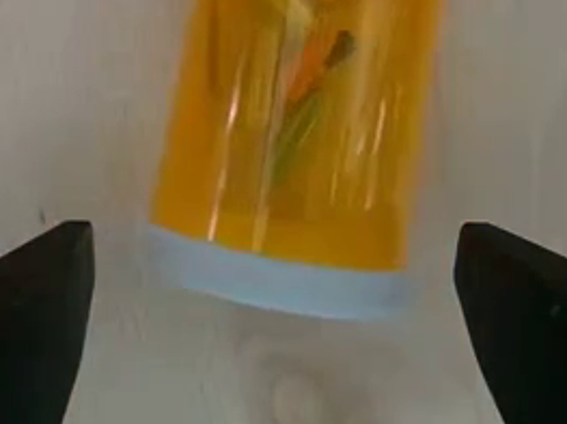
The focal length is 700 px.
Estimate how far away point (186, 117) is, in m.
0.117
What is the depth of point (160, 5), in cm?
14.0
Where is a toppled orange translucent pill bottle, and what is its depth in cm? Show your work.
Location: (305, 72)
Opposite edges: (185, 54), (428, 86)
Size in pixels = √((428 - 185)² + (86 - 54)²) = 245 px
Actual size ≈ 4.2 cm
Depth = focal length × actual size / size in pixels = 700 × 4.2 / 245 = 12.0 cm
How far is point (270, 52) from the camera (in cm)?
11.0
